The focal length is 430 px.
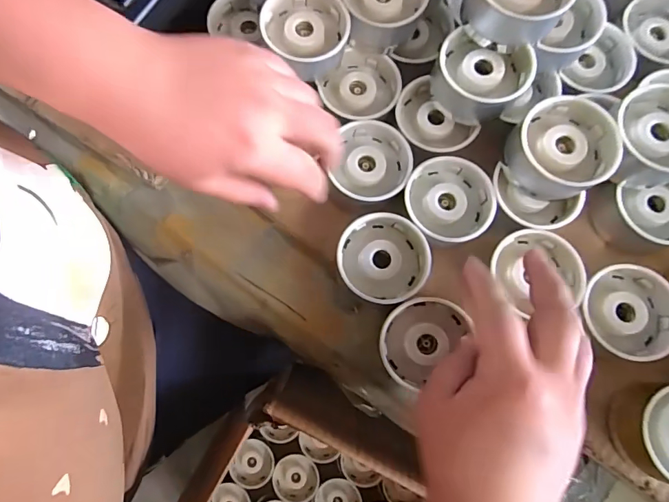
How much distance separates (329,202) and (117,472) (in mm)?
237

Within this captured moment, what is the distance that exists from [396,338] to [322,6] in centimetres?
26.0

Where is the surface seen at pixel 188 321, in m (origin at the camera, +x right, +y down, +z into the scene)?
(-0.138, 0.066, 0.385)

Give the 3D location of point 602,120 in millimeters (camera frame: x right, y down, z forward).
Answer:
(187, -92, 327)

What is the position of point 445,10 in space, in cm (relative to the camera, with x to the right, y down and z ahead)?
(9.1, -20.1, 37.3)

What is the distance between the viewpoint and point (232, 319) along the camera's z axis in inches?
14.91

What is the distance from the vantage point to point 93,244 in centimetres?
26.6

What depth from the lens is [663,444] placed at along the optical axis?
1.018 ft

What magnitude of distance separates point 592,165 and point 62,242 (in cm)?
37.0

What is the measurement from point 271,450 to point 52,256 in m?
0.496

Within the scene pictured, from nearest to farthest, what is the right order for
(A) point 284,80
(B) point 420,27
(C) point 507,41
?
1. (A) point 284,80
2. (C) point 507,41
3. (B) point 420,27

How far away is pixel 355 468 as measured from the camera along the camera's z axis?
65.1 centimetres

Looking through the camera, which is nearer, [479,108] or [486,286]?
[486,286]

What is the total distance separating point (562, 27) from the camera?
345 mm

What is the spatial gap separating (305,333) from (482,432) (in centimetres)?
15.6

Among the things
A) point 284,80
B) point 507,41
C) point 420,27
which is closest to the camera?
point 284,80

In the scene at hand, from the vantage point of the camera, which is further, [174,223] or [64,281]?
[174,223]

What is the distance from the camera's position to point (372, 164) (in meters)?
0.348

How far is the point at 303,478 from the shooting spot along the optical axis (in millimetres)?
630

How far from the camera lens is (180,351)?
0.375 m

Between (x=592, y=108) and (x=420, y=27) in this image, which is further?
(x=420, y=27)

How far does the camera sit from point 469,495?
22.0 cm

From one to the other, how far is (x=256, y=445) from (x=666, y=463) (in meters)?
0.491
